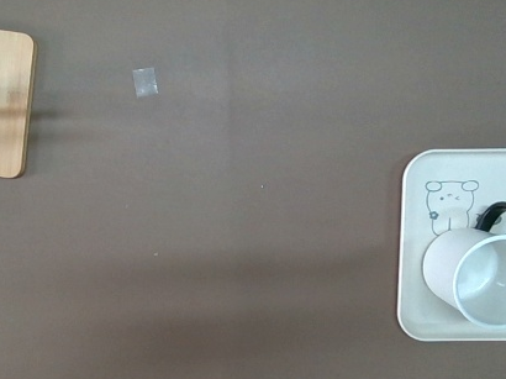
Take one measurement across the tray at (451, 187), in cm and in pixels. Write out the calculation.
True size ≈ 21.9 cm
Edge pixels: (491, 149), (491, 340)
Size in the image = 340 − 149 = 191 px
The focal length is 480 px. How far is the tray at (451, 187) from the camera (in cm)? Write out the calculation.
Distance from the camera = focal length × true size / size in the image = 480 × 21.9 / 191 = 55.0 cm
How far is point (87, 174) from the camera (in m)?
0.545
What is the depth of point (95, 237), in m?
0.553
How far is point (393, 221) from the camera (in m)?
0.542
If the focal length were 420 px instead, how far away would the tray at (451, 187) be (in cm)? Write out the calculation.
Distance from the camera = focal length × true size / size in the image = 420 × 21.9 / 191 = 48.2 cm
